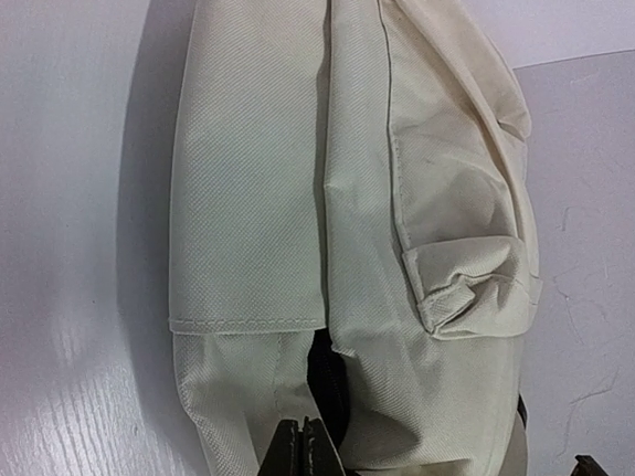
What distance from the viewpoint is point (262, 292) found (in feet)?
0.46

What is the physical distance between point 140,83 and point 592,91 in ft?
2.41

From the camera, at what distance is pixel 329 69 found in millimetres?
173

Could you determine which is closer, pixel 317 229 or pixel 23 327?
pixel 23 327

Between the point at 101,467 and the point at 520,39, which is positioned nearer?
the point at 101,467

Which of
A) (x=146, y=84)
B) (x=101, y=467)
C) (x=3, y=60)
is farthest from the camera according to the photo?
(x=146, y=84)

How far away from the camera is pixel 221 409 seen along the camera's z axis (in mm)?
122

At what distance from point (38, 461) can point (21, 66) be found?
6.05 inches

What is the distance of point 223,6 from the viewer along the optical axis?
0.433 ft

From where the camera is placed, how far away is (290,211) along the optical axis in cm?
15.3

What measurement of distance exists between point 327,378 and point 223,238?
0.08m

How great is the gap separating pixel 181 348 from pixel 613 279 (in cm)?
69.3

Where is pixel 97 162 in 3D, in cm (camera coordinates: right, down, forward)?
(-8.8, -3.0, 13.1)

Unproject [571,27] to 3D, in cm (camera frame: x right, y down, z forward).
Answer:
(42.0, -34.5, 45.4)

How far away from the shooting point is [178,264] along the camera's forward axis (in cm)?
12.4

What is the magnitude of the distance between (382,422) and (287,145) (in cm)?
13.6

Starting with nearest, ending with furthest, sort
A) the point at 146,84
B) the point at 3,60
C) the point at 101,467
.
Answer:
the point at 3,60 < the point at 101,467 < the point at 146,84

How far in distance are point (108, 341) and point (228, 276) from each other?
5.8cm

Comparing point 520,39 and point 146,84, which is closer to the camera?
point 146,84

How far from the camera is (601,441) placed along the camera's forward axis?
50.0 centimetres

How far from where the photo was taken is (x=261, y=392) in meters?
0.14

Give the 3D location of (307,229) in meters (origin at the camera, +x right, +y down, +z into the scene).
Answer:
(-0.004, -0.004, 0.158)

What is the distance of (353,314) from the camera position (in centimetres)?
16.5
